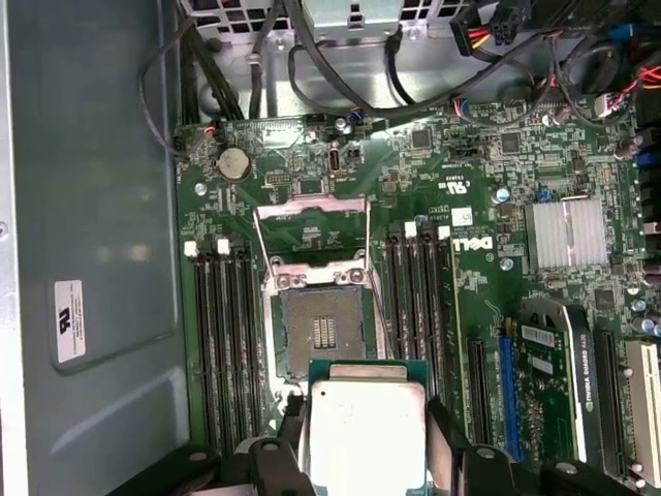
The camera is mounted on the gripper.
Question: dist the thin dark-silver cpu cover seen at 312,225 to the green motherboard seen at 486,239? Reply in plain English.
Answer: As the crow flies, the thin dark-silver cpu cover seen at 312,225 to the green motherboard seen at 486,239 is 0.112 m.

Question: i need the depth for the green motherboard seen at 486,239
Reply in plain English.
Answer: From where the picture was taken, the green motherboard seen at 486,239 is about 0.262 m away.

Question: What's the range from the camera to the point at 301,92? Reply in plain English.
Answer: The z-distance from the camera to the point at 301,92 is 0.280 m.

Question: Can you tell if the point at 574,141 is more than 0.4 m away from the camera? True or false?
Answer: false

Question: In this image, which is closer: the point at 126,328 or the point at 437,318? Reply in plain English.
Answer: Looking at the point at 126,328 and the point at 437,318, the camera sits closer to the point at 126,328.

